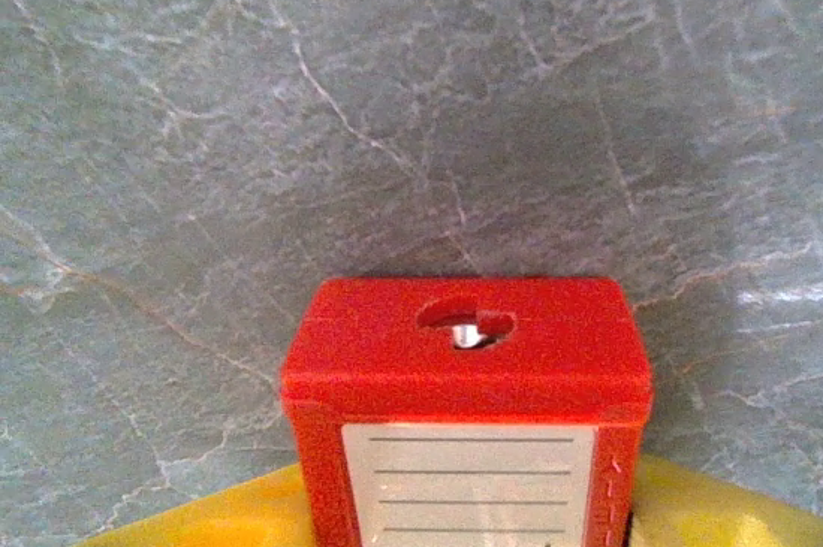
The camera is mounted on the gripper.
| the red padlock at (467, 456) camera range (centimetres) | 6.4 |
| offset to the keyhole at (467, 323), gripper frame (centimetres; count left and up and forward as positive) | (0.2, 3.4, -0.7) |
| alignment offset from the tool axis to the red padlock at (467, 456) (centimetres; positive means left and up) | (0.1, 2.5) |
